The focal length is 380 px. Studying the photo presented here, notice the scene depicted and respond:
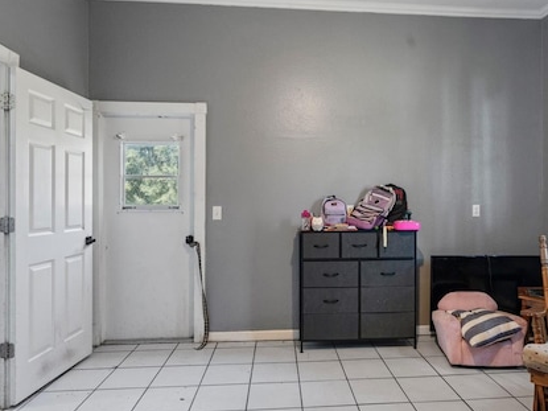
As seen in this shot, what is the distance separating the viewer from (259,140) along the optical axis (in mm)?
3385

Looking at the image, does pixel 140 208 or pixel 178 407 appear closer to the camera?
pixel 178 407

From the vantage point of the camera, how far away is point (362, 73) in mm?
3371

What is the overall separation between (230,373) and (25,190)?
1.76m

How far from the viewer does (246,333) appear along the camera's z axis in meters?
3.38

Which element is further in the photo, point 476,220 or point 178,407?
point 476,220

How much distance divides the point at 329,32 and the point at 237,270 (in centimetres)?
224

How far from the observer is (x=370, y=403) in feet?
7.36

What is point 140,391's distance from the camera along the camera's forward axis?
255 cm

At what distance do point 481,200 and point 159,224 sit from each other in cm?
290

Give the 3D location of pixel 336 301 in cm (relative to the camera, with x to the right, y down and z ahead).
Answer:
(51, 77, 303)

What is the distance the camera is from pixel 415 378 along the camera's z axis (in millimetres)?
2536

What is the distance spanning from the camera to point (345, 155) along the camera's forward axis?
3.37 m

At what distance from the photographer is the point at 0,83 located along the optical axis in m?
2.42

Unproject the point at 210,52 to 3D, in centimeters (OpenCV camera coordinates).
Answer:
(-53, -132, 341)

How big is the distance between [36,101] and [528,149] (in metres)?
3.92

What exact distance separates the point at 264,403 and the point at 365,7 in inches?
127

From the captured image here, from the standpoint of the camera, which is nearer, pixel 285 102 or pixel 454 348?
pixel 454 348

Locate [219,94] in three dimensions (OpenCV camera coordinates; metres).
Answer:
(-0.45, -0.96, 3.41)

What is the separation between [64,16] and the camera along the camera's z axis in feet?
10.1

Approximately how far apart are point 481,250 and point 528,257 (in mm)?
388
